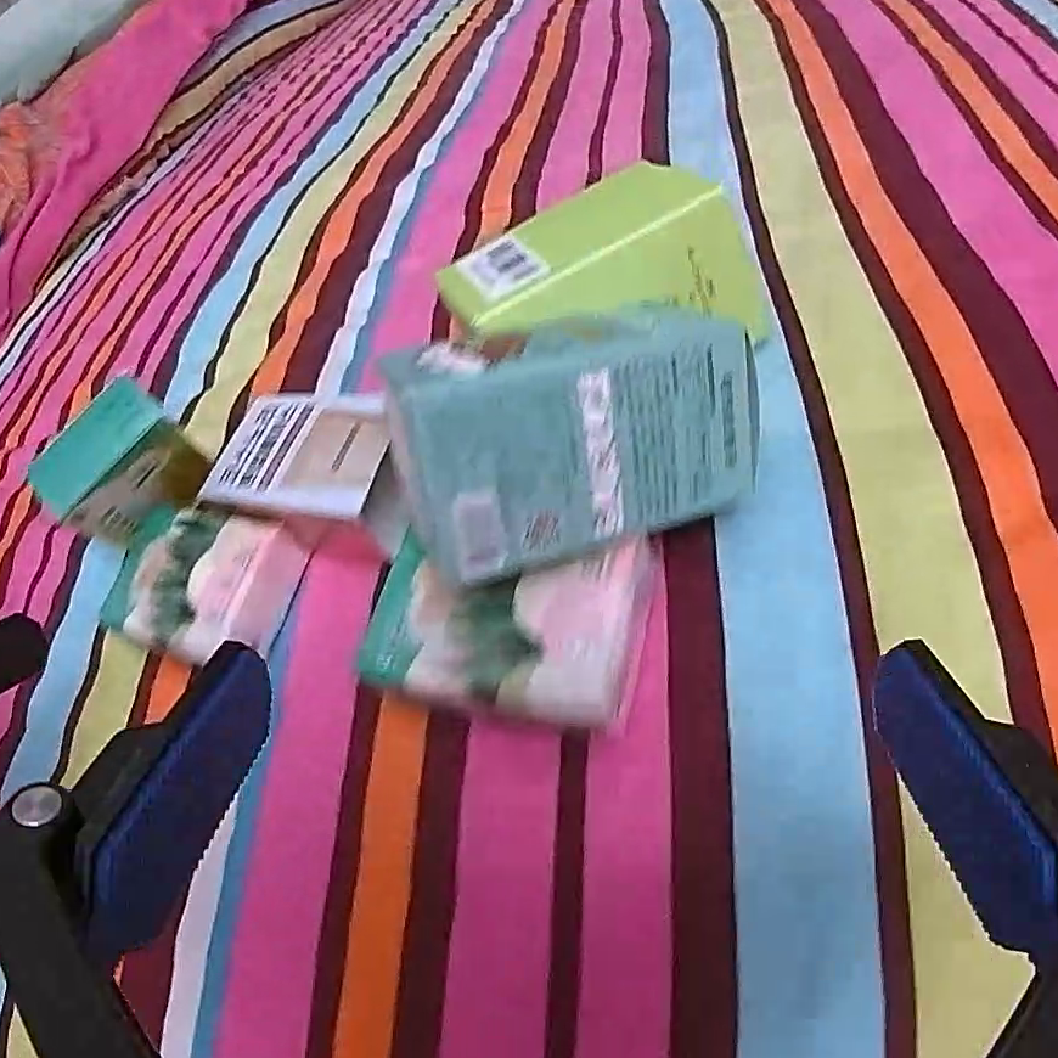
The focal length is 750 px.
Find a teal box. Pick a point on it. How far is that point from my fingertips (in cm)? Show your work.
Where the fingertips would meet: at (582, 643), depth ≈ 12.9 cm
Teal box: at (573, 435), depth ≈ 16.9 cm
Ahead = object depth − fingertip depth = 16.9 − 12.9 = 4.0 cm
Right of the fingertips ≈ -0.2 cm
Down from the fingertips ≈ -3.7 cm
Total distance = √(ahead² + right² + down²) = √(4.0² + (-0.2)² + (-3.7)²) = 5.5 cm
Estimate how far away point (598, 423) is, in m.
0.170
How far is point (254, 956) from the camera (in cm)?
15.0
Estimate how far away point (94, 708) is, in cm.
22.1
